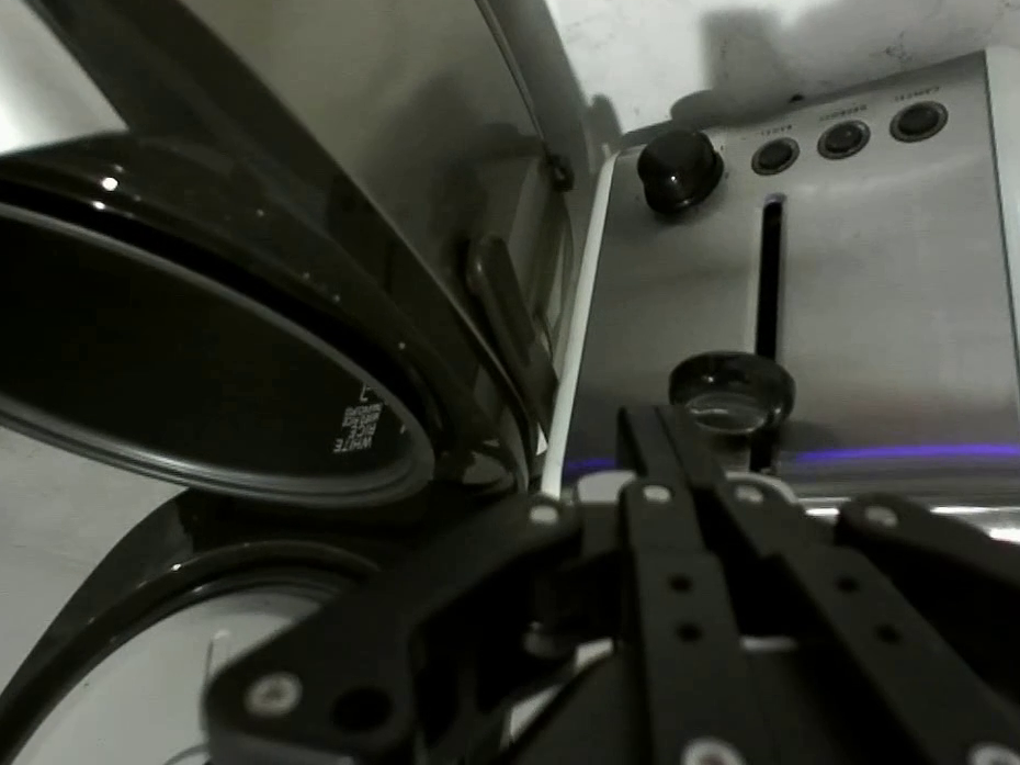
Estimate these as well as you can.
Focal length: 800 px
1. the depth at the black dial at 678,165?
28.3cm
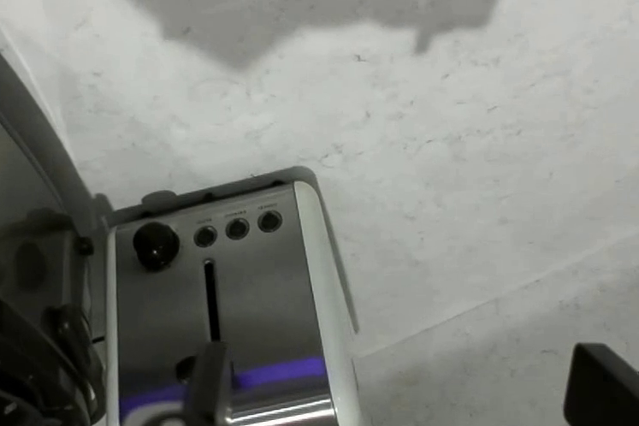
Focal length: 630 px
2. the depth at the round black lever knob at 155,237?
41.1cm
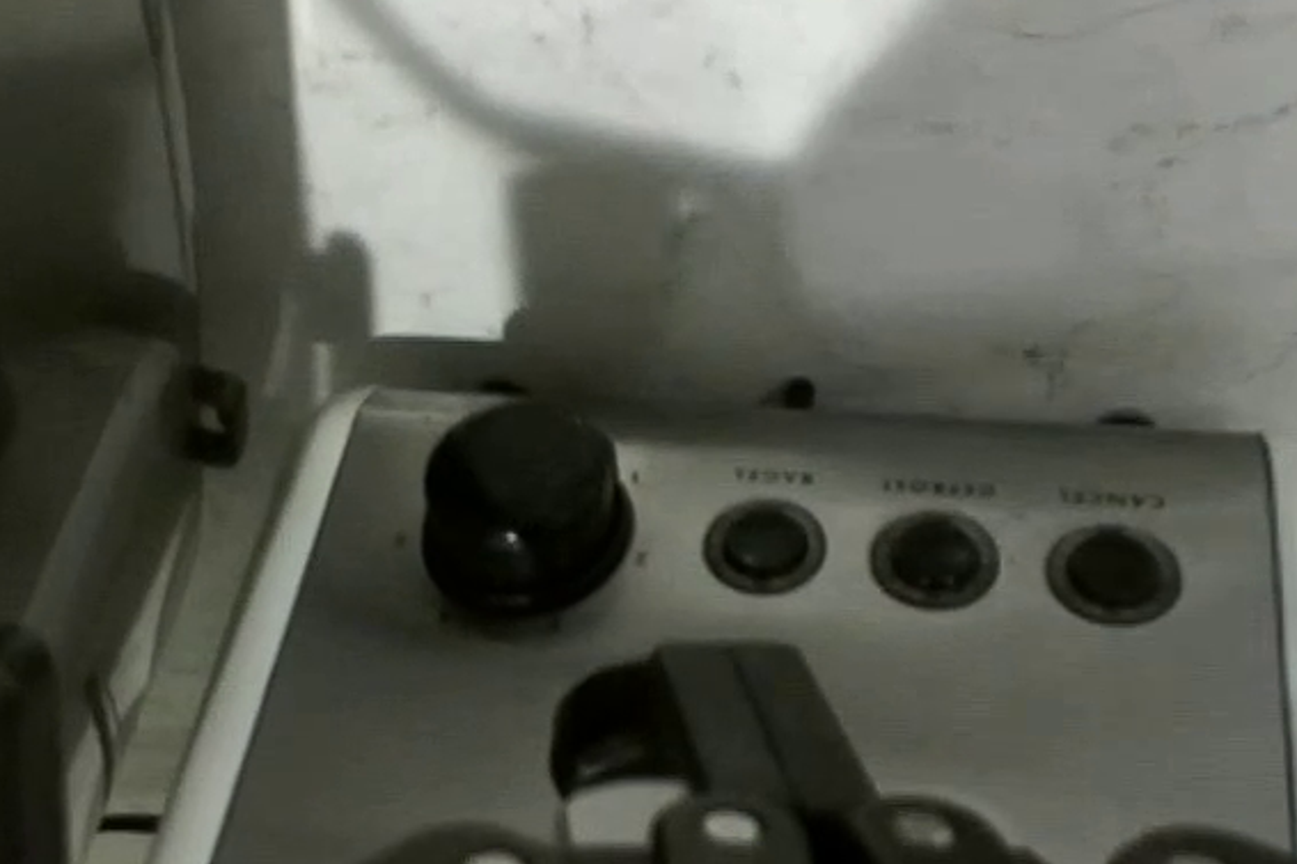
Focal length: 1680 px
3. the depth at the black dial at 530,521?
22.7cm
